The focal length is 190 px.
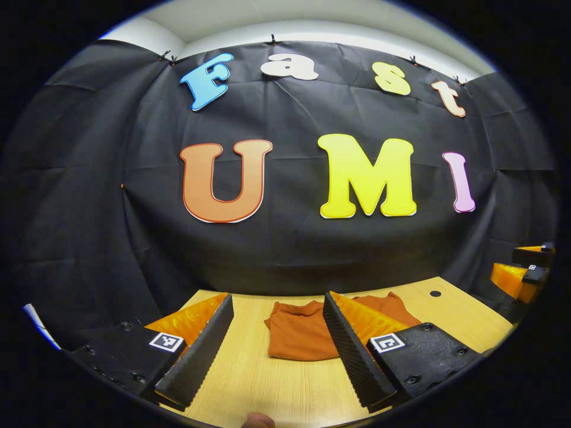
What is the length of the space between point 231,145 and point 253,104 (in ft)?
0.643

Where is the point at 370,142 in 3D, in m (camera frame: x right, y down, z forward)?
(0.298, -0.285, 0.573)

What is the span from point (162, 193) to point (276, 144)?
448 mm

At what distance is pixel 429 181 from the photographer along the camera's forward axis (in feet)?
1.886

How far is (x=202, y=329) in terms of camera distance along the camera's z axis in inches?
3.05

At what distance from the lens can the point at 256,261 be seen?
0.615 meters

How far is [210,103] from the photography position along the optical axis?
57.5 cm

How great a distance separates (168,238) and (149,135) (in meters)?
0.479

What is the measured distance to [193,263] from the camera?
63.3 centimetres

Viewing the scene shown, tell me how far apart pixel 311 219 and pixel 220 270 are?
382 mm

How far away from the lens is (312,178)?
0.595m

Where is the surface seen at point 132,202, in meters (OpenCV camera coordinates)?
(-0.594, -0.056, 0.566)

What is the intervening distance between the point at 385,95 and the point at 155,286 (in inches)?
51.69

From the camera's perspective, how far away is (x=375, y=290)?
2.110 feet

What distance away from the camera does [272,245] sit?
24.14 inches

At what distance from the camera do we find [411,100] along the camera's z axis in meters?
0.536

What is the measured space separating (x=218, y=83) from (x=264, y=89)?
0.203 metres

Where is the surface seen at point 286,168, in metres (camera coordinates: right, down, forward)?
(0.003, -0.167, 0.599)
